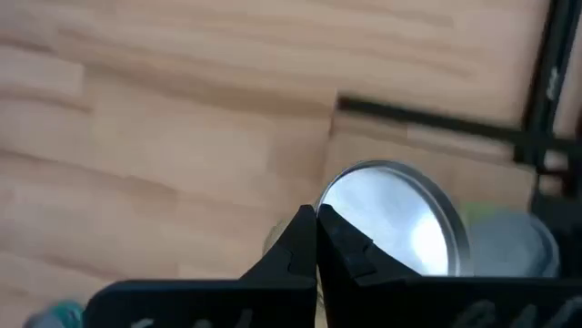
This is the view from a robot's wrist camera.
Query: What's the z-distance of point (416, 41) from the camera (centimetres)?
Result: 33.4cm from the camera.
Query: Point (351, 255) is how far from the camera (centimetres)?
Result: I'd estimate 6.8cm.
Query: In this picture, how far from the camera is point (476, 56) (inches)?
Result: Close to 12.8in.
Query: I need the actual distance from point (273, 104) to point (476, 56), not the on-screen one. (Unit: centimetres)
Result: That's roughly 23.3cm.
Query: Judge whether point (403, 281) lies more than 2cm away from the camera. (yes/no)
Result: yes
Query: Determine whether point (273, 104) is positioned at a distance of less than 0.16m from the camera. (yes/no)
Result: no
